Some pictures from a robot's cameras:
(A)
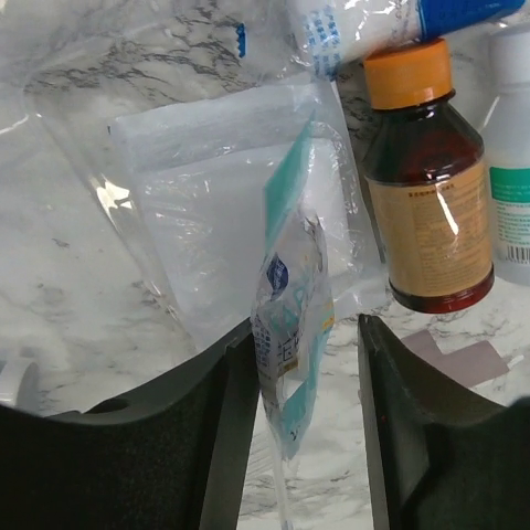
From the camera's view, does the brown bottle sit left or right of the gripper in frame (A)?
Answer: Right
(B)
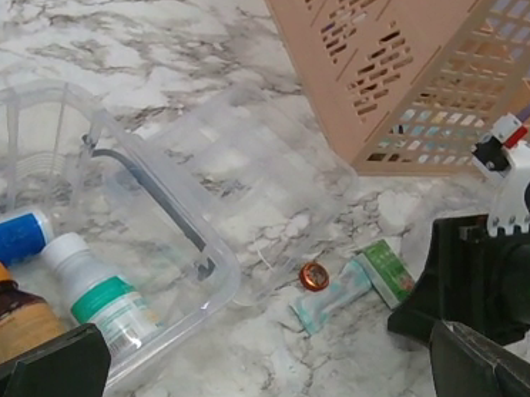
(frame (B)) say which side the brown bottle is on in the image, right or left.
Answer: Left
